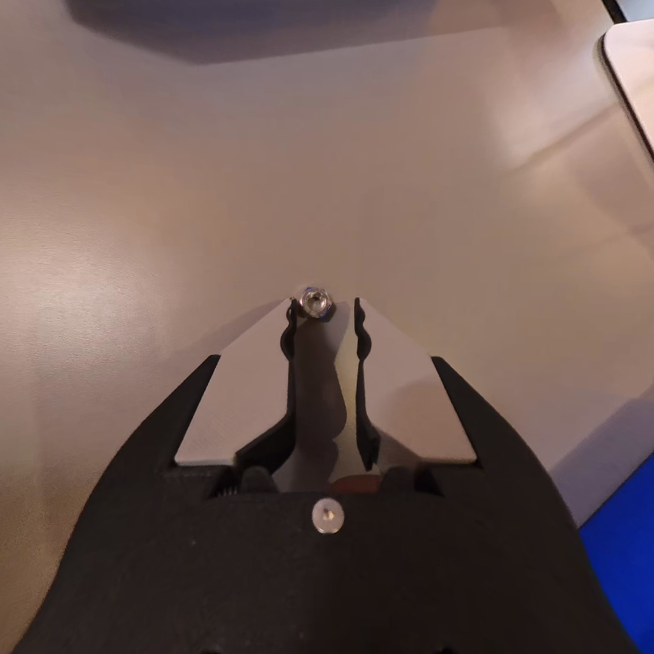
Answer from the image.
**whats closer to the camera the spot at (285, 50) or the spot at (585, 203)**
That would be the spot at (285, 50).

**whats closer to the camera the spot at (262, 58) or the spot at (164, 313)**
That would be the spot at (164, 313).

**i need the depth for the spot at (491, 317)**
It's 184mm away.

